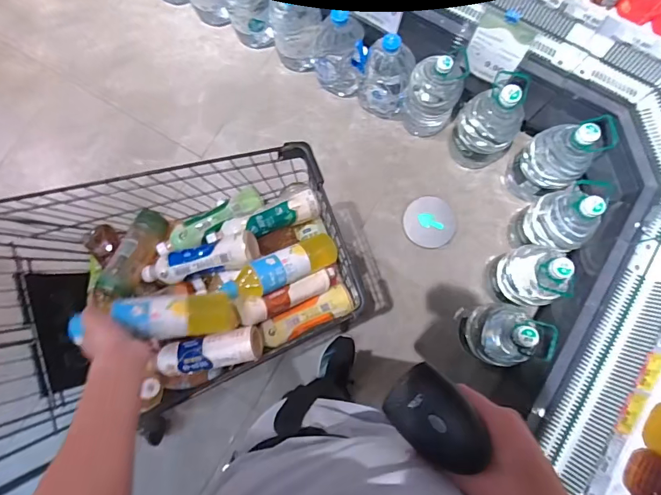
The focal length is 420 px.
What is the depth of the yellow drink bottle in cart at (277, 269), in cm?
77.5
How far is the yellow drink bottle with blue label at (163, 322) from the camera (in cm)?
65.2
